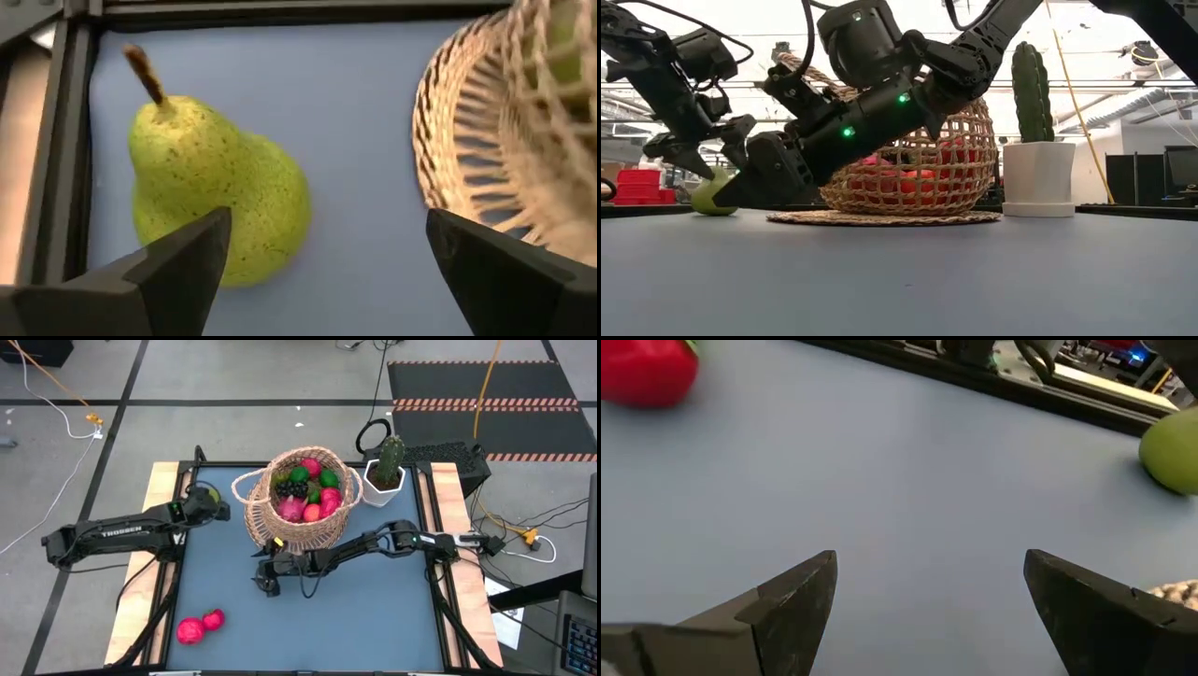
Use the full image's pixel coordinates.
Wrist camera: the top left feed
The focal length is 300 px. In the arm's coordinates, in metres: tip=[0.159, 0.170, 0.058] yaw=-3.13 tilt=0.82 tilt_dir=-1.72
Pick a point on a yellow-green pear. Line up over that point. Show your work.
Yellow-green pear: at (210, 190)
Spot straight below the gripper: (297, 259)
Offset right in the picture: about -0.044 m
Offset up in the picture: about 0.013 m
Picture right, in the arm's axes = (cos(yaw), sin(yaw)) = (cos(-3.13), sin(-3.13)) = (-1.000, -0.012)
Picture up, in the arm's axes = (-sin(yaw), cos(yaw)) = (0.012, -1.000)
Move = offset right * picture right + offset up * picture up = -0.044 * (-1.000, -0.012) + 0.013 * (0.012, -1.000) = (0.044, -0.012) m
Goal = tip + move = (0.159, 0.170) + (0.044, -0.012) = (0.203, 0.158) m
Length of the move = sqrt(0.044^2 + (-0.012)^2) = 0.046 m
Lined up already (within 0.02 m)? 0.046 >= 0.02, so no
